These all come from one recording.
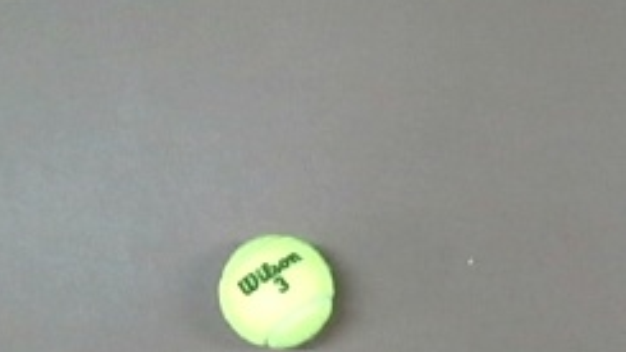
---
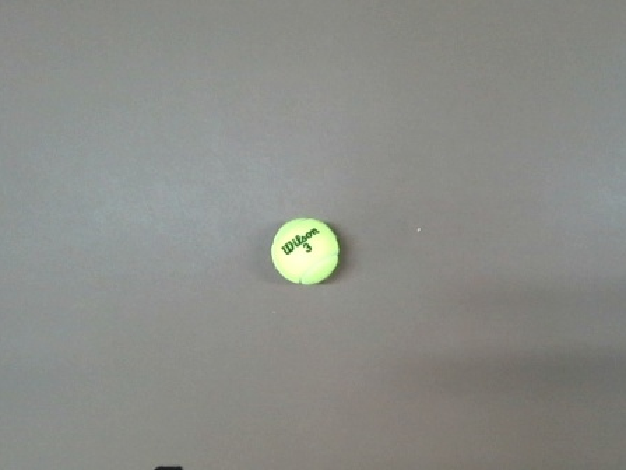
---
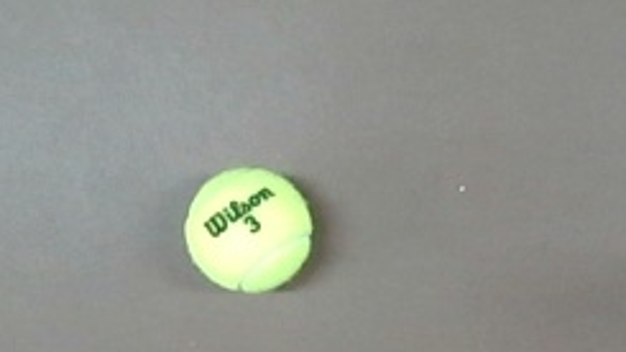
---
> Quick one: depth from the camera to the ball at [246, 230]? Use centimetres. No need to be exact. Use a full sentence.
The picture puts the ball at [246, 230] at a depth of 52cm.
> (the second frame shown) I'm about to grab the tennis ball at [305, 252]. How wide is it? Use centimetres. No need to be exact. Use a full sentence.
To fit around the tennis ball at [305, 252], the fingers should spread 7cm.
